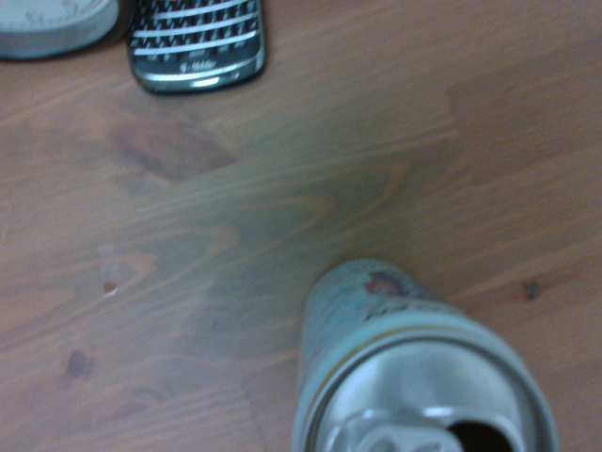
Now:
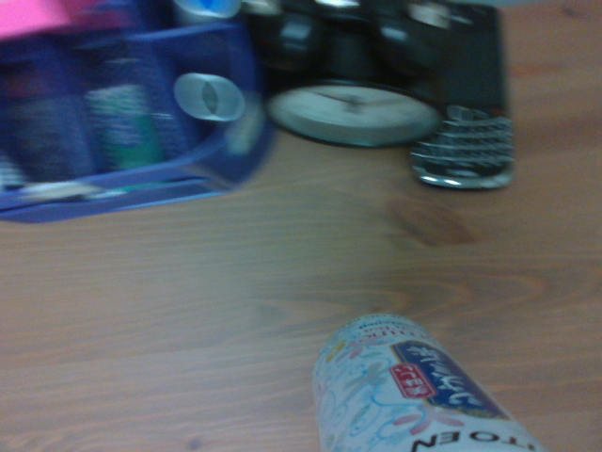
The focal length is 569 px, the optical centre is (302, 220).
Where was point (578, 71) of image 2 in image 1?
out of view
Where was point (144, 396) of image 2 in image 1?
out of view
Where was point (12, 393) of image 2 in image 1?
out of view
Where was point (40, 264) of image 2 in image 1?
out of view
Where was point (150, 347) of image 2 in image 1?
out of view
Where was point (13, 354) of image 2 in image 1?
out of view
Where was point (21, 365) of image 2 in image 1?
out of view
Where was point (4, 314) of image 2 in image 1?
out of view
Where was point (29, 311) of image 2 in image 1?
out of view
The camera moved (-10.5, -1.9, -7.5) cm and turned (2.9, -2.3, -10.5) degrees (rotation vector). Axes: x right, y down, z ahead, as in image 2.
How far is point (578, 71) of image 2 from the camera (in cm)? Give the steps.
Same point in image 1: out of view, so can't triangulate
Depth ≈ 35.9 cm
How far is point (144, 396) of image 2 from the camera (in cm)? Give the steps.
Same point in image 1: out of view, so can't triangulate
Depth ≈ 38.1 cm
